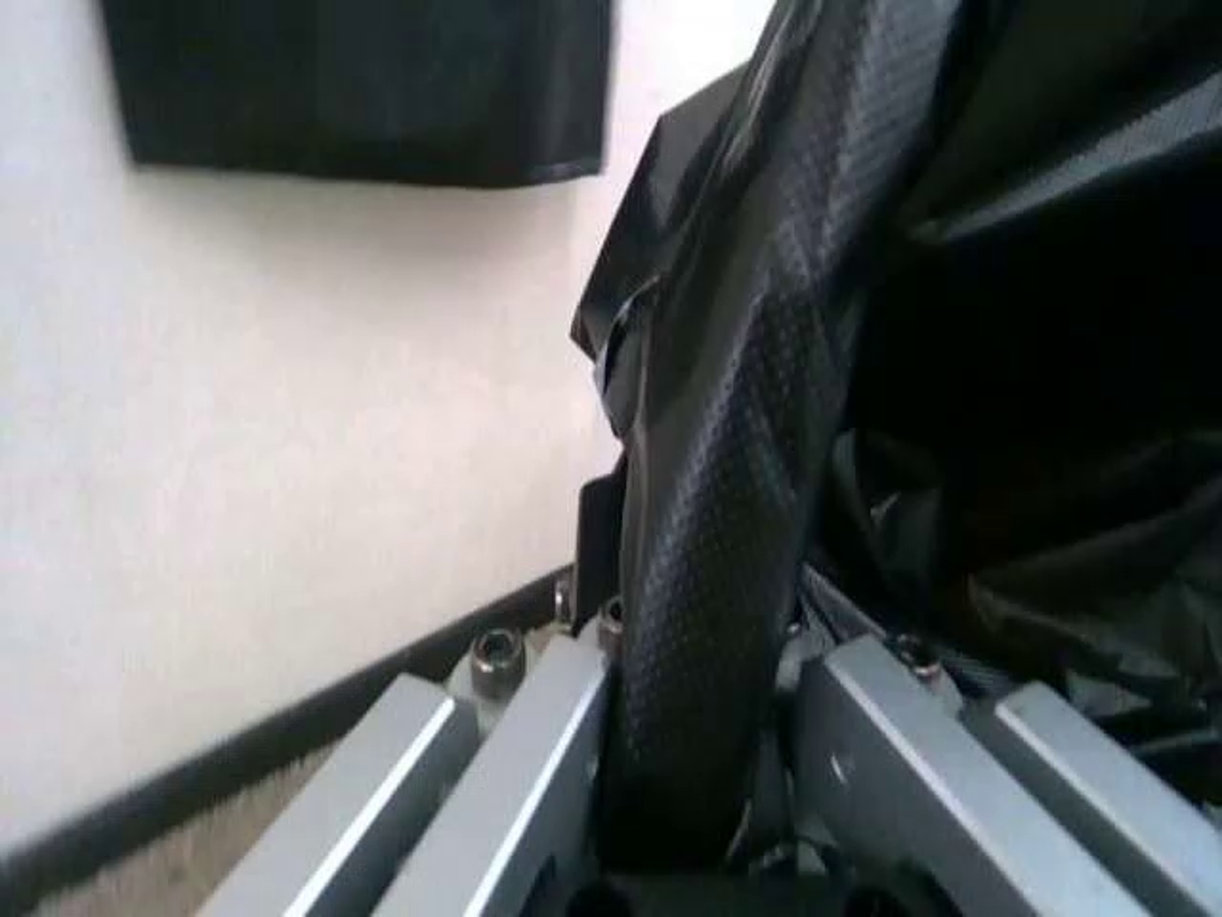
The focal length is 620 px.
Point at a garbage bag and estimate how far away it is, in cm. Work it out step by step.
Position in the image: (392, 90)
Endpoints: (119, 93), (604, 93)
Apparent span = 604 - 119 = 485 px
Actual span ~ 28.2 cm
Depth = focal length * actual span / apparent span = 620 * 28.2 / 485 = 36.0 cm
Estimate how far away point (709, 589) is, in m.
0.08
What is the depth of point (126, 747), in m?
0.46
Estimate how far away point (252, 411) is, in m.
0.42
